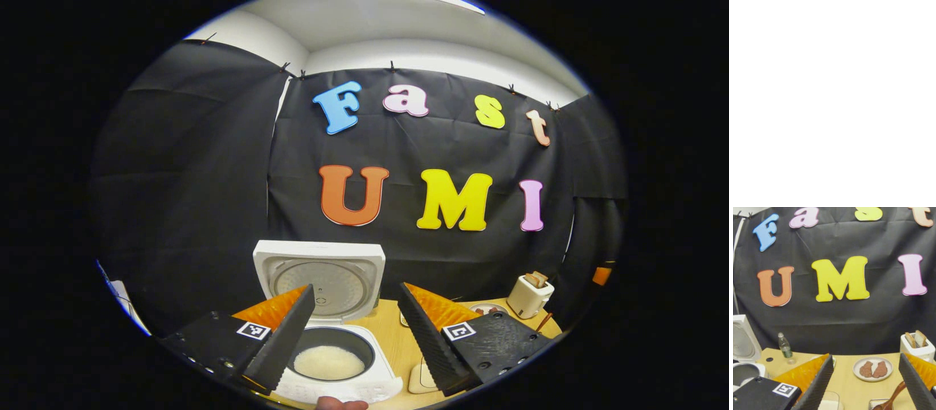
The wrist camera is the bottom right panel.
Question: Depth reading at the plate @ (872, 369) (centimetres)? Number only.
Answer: 59.6

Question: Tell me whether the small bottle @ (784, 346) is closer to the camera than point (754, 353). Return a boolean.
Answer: False

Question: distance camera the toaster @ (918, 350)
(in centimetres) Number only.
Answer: 45.2

